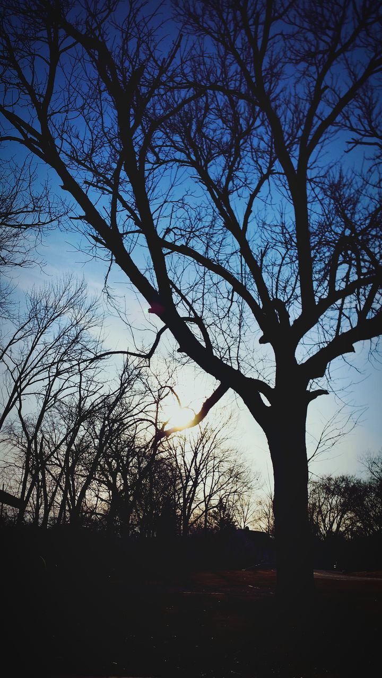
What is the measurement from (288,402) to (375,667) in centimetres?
327

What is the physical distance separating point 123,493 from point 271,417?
436cm

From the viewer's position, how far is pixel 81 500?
11.5 metres

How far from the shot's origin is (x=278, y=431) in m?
6.32

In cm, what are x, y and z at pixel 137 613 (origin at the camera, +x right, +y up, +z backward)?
(-76, -388, -607)

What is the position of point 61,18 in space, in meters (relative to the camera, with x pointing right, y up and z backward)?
(-1.81, 4.48, -6.00)

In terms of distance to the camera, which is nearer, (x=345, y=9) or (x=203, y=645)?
(x=203, y=645)

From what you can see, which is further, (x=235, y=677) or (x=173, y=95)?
(x=173, y=95)

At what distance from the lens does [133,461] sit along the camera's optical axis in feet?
30.7

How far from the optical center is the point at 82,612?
6.16 m

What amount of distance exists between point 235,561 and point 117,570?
22138 millimetres

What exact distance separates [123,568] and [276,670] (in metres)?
8.29

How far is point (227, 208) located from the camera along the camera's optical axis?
7.64 meters

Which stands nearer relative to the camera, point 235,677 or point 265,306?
point 235,677

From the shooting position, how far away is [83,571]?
909 centimetres

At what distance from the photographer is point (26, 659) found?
416 centimetres

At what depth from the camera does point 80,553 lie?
9789 mm

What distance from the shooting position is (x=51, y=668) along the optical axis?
387 centimetres

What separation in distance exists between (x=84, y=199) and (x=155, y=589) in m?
8.24

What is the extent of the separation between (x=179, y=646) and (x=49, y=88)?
24.3 ft

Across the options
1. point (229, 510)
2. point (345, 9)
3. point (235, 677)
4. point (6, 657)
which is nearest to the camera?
point (235, 677)

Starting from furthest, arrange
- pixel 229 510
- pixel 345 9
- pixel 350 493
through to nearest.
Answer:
pixel 350 493
pixel 229 510
pixel 345 9

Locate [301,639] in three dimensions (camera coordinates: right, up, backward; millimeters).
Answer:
(1155, -3153, -4512)
